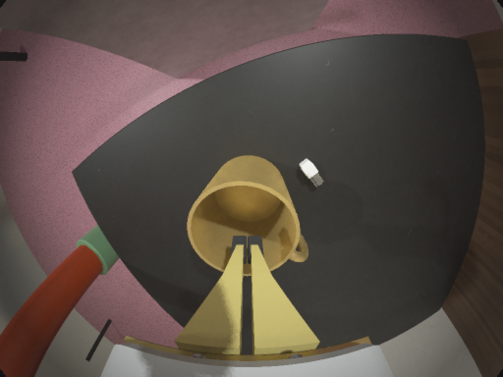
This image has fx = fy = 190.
Q: does the tool need to go right to center on the plug
A: yes
Q: Is the spot at pixel (202, 159) within 50 mm of the gripper's line of approach?
A: no
Q: Which direction and how far sideways to align the fingertips with the mug? Tell me briefly.
A: Around 2 mm to the left.
Q: how far should the hand go to the side and up or down to be in front of the spot at pixel (244, 169)
Tell me briefly.
A: Just 2 mm to the left and 52 mm up.
Q: how far to the spot at pixel (425, 71) from gripper tips in each direction
Answer in a sentence.
A: The fingertips need to go 258 mm to the right, 198 mm up and 71 mm forward.
Q: Vertical offset of the plug w.r.t. gripper axis, gripper frame. Tell me briefly.
A: 38 mm up.
Q: How far should the end effector advance along its axis to be level with the mug? Tell me briefly.
A: Roughly 86 mm ahead of the tips.
Q: How far away along the pointing direction is the plug from the gripper fingertips? Tell me briefly.
A: 71 mm from the fingertips.
